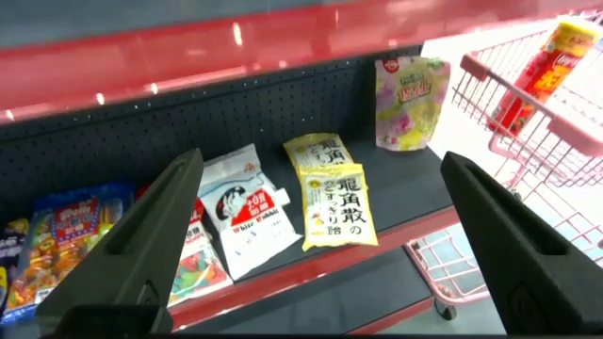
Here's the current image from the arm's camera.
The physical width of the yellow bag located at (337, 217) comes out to 12.2 cm.
